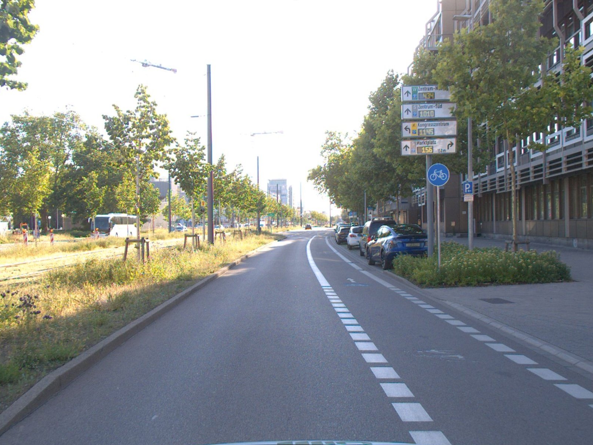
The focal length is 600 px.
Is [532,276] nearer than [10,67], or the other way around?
[10,67]

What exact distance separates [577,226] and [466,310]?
72.7 ft

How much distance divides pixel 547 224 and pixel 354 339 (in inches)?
1165

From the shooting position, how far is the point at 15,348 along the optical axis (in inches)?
280

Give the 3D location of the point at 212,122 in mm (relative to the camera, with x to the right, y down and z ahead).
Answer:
(-4595, -5232, 32789)

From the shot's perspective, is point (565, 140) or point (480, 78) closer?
point (480, 78)

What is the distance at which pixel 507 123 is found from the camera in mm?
17383

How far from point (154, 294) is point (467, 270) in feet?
27.9

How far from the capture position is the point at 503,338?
8231mm

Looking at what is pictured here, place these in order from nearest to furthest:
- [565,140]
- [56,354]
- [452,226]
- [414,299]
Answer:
[56,354] < [414,299] < [565,140] < [452,226]

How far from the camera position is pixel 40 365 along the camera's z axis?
591 cm

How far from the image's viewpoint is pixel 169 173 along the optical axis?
87.6 feet

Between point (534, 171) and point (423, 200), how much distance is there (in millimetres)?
27713

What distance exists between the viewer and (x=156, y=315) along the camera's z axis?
9.62 m

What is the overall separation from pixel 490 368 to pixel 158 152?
1233cm

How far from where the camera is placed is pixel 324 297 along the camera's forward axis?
12.9 metres

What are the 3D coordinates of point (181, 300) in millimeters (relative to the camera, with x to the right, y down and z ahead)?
(-2261, 1456, 11737)

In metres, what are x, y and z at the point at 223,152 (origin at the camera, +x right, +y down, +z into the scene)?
(-4.68, -4.26, 38.22)

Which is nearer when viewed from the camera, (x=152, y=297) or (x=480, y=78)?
(x=152, y=297)

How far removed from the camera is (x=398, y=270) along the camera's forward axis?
19481 millimetres

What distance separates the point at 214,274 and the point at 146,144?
4.23 m

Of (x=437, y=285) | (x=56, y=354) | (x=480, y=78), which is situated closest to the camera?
(x=56, y=354)

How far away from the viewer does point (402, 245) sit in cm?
2191
